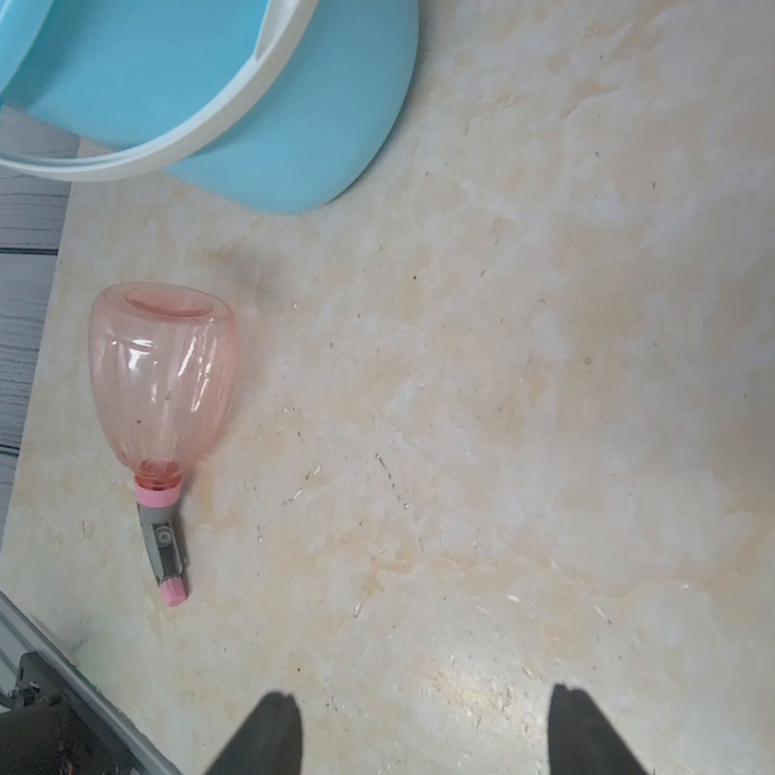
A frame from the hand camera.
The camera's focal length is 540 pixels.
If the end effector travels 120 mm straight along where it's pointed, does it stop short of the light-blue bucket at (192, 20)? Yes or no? Yes.
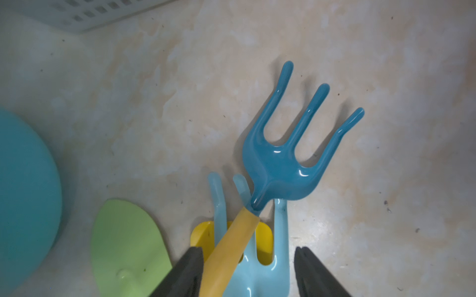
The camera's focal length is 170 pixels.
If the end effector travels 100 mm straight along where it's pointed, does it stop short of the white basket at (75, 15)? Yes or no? No.
